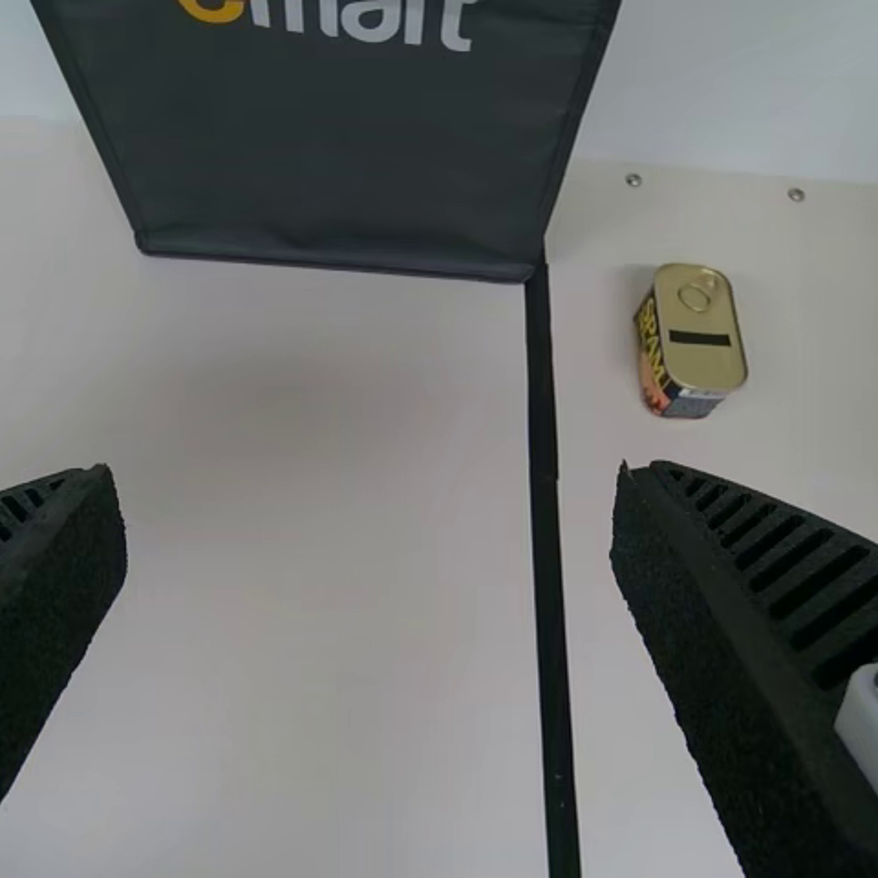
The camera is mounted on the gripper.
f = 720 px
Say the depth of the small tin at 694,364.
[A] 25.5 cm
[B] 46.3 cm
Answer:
[B]
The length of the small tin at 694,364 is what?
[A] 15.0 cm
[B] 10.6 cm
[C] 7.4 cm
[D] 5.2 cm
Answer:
[B]
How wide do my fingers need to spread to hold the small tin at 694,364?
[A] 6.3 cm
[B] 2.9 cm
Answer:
[A]
